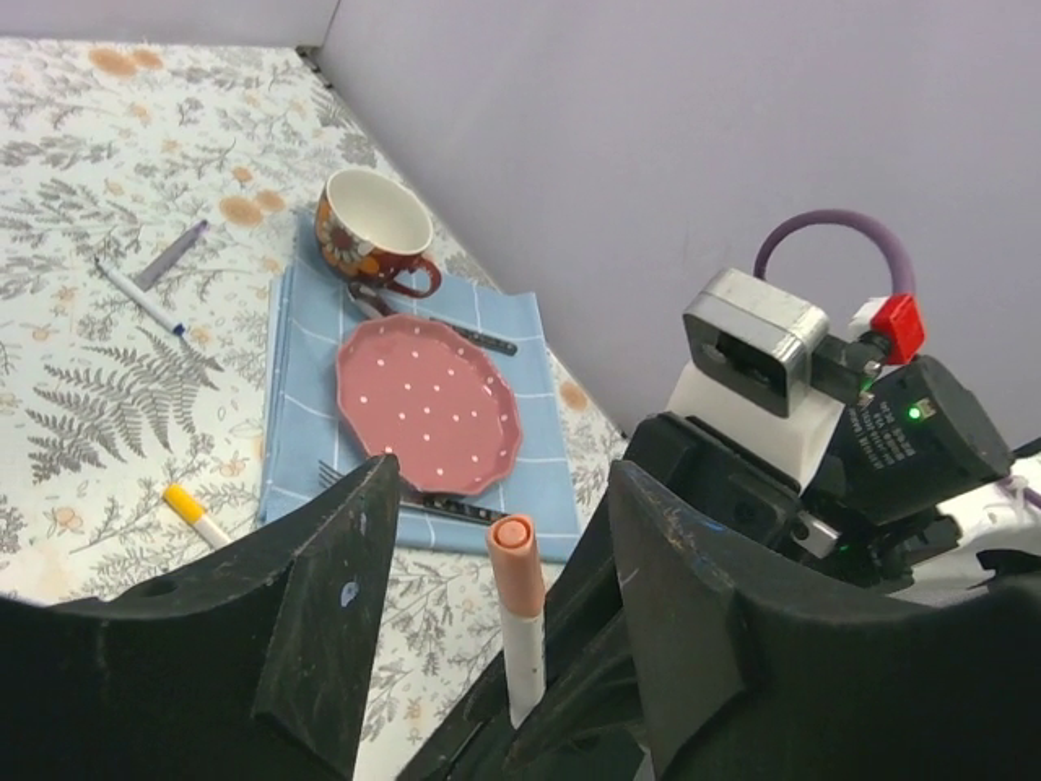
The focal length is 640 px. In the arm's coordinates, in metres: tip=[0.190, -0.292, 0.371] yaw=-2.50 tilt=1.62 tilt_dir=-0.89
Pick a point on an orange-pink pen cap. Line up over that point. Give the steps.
Orange-pink pen cap: at (511, 536)
Where the gripper would land: (156, 770)
Offset right in the image ≈ 0.009 m
Offset up in the image ≈ -0.009 m, after correcting for the viewing angle (in raw pixels, the point is above the landing spot)
Image right, in the arm's axes = (cos(yaw), sin(yaw)) = (cos(-2.50), sin(-2.50)) = (-0.801, -0.598)
Image up, in the arm's axes = (-sin(yaw), cos(yaw)) = (0.598, -0.801)
Move = offset right * image right + offset up * image up = 0.009 * (-0.801, -0.598) + (-0.009) * (0.598, -0.801) = (-0.013, 0.002) m
New position = tip + move = (0.190, -0.292) + (-0.013, 0.002) = (0.177, -0.290) m
Distance to move = sqrt((-0.013)^2 + 0.002^2) = 0.013 m
Lined up already (within 0.02 m)? 0.013 < 0.02, so yes
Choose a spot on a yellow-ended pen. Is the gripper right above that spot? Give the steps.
Yellow-ended pen: at (192, 513)
Where the gripper would land: (156, 770)
Offset right in the image ≈ -0.034 m, after correcting for the viewing angle (in raw pixels, the point is right of the landing spot)
Offset up in the image ≈ 0.150 m
Image right, in the arm's axes = (cos(yaw), sin(yaw)) = (cos(-2.50), sin(-2.50)) = (-0.801, -0.598)
Image up, in the arm's axes = (-sin(yaw), cos(yaw)) = (0.598, -0.801)
Move = offset right * image right + offset up * image up = -0.034 * (-0.801, -0.598) + 0.150 * (0.598, -0.801) = (0.117, -0.100) m
New position = tip + move = (0.190, -0.292) + (0.117, -0.100) = (0.307, -0.392) m
Distance to move = sqrt(0.117^2 + (-0.100)^2) = 0.154 m
Lined up (within 0.02 m)? 0.154 >= 0.02, so no
